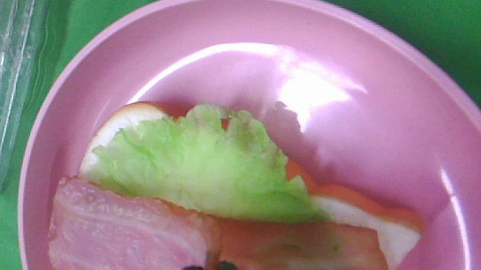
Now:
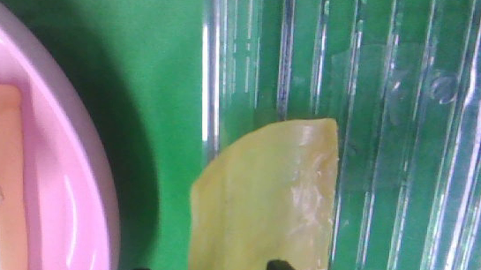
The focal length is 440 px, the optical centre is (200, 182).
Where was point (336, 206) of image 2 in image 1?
out of view
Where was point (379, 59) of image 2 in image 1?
out of view
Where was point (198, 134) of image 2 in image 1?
out of view
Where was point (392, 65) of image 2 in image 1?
out of view
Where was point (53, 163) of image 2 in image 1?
out of view
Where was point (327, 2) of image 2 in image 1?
out of view
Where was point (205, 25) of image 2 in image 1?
out of view
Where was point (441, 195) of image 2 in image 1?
out of view
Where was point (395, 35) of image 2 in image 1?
out of view
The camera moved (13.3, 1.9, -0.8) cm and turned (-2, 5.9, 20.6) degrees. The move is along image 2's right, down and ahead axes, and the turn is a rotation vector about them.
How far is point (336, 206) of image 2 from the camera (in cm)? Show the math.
Same point in image 1: out of view, so can't triangulate
Depth by eye ~ 16.3 cm
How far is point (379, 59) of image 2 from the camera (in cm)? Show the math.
Same point in image 1: out of view, so can't triangulate
Depth by eye ~ 14.4 cm
